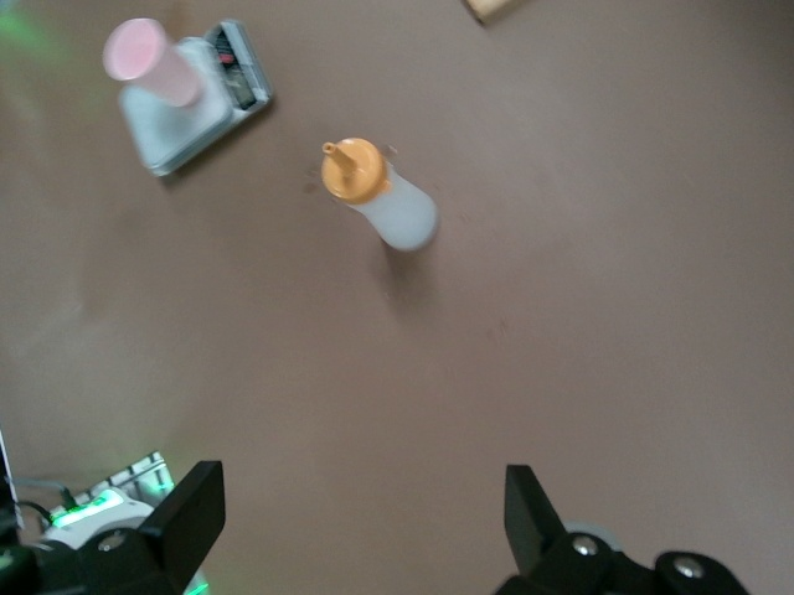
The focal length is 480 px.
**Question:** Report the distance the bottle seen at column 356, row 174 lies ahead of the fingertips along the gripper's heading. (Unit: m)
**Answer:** 0.245 m.

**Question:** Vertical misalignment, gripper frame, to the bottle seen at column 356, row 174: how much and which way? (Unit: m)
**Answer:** I'd say 0.135 m up.

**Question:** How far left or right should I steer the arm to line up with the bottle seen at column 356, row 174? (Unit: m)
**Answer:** That's 0.022 m left.

